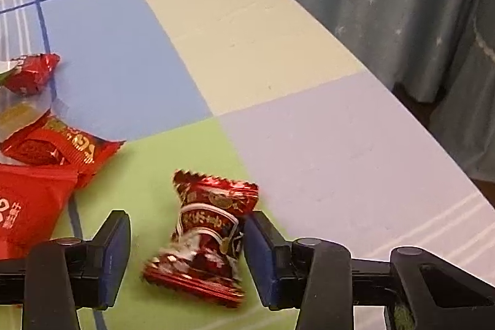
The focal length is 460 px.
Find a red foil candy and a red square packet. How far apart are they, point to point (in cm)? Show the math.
Red foil candy: at (199, 265), depth ≈ 14.9 cm
Red square packet: at (11, 207), depth ≈ 16.1 cm
Gap across the image ≈ 7.1 cm
Depth gap = 16.1 - 14.9 = 1.2 cm
Total distance = sqrt(gap across the image^2 + depth gap^2) = sqrt(7.1^2 + 1.2^2) = 7.2 cm
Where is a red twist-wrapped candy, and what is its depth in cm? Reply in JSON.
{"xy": [35, 68], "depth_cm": 24.3}
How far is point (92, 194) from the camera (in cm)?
19.6
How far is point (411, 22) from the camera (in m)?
1.062
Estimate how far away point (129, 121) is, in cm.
23.1
